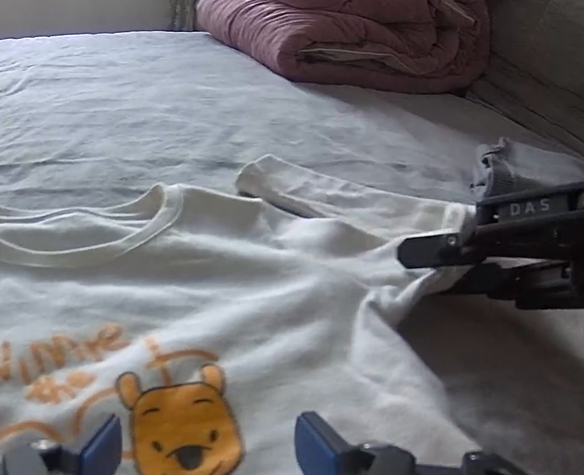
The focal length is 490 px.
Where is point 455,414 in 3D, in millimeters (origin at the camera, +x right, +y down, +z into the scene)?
(83, 83, 222)

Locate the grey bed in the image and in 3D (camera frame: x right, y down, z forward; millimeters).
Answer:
[113,105], at (-223, -176, 594)

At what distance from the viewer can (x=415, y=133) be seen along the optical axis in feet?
2.210

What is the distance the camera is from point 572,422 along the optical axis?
0.753 ft

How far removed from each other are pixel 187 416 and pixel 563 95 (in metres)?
0.962

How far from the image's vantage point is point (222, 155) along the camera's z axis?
0.475 m

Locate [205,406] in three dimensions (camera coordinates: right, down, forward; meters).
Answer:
(-0.035, 0.071, 0.196)

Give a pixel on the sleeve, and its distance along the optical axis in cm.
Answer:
(331, 192), 42.7 cm

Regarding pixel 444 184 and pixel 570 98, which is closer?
pixel 444 184

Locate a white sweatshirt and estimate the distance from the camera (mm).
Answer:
(79, 316), 232 mm

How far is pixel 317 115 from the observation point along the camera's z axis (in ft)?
2.138

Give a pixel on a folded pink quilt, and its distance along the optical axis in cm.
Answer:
(351, 27), 88.9 cm

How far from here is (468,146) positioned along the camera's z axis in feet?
2.182

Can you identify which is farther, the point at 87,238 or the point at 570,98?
the point at 570,98

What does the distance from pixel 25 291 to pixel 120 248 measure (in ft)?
0.208

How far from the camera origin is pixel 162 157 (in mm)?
448

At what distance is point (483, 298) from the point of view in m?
0.324

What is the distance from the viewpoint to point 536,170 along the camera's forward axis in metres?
0.475

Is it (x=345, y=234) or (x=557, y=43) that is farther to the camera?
(x=557, y=43)

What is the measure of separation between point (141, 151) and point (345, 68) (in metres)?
0.577

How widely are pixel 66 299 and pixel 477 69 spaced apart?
105.8 cm
